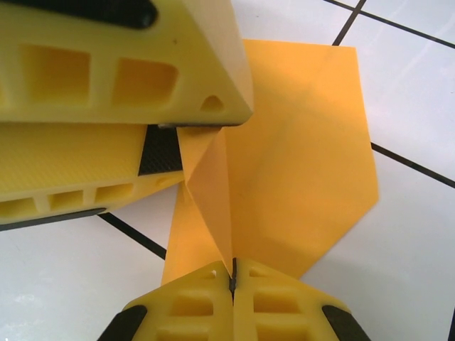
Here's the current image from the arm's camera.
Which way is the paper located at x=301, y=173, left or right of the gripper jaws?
Right.

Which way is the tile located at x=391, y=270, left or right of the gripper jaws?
Right.

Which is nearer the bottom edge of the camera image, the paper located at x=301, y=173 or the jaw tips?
The jaw tips.

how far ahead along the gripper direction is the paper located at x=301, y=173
0.055 m.

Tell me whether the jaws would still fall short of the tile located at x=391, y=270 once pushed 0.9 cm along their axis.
Yes.

